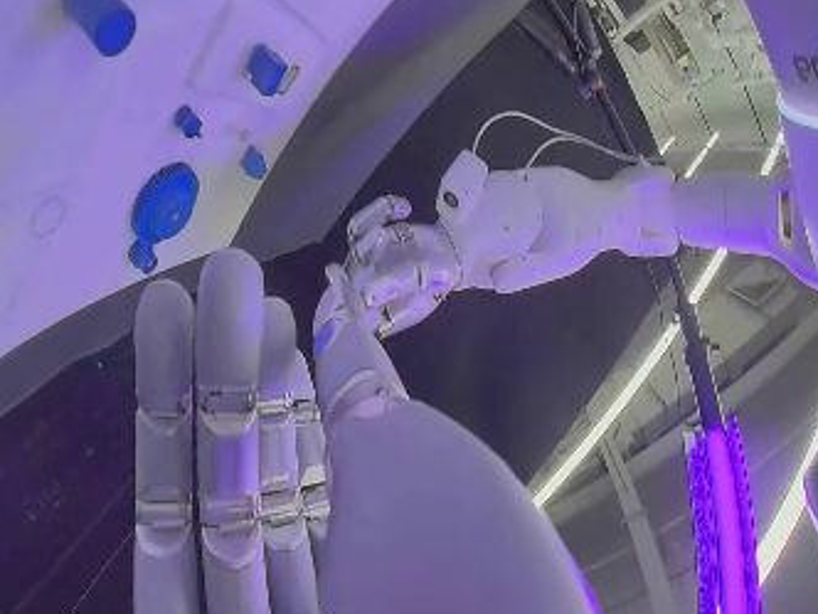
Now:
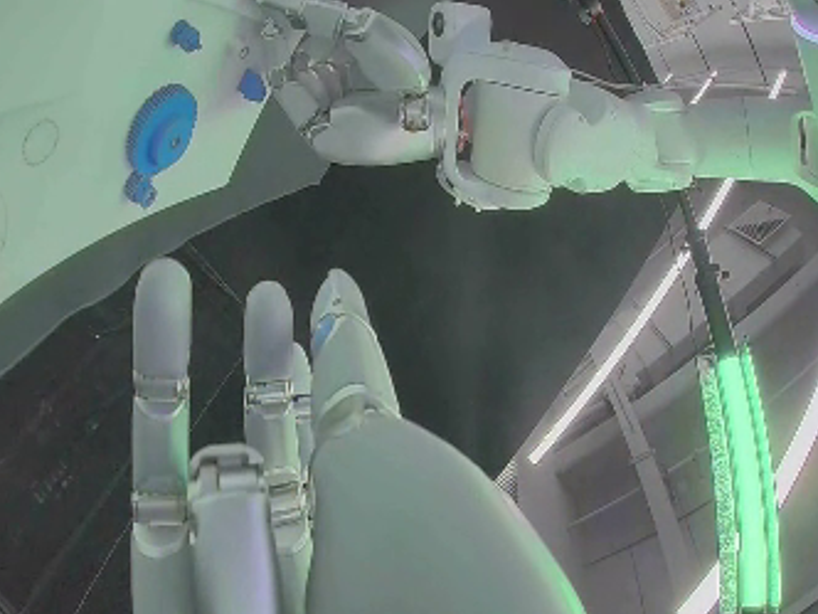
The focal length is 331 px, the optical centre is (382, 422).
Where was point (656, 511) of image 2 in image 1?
[647, 570]
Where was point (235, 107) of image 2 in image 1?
[236, 182]
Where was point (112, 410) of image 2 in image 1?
[108, 438]
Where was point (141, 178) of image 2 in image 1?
[144, 247]
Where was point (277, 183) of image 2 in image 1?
[278, 241]
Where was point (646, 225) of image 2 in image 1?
[641, 289]
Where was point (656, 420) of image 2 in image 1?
[648, 480]
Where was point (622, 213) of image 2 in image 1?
[617, 276]
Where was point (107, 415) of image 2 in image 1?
[103, 442]
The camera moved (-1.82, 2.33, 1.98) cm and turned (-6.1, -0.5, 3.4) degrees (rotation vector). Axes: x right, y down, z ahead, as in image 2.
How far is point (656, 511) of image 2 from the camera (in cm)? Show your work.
Same point in image 1: (647, 570)
Lens distortion: too large to triangulate
Depth ≈ 184.0 cm
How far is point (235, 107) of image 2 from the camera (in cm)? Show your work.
Same point in image 1: (236, 182)
Lens distortion: too large to triangulate
Depth ≈ 24.7 cm
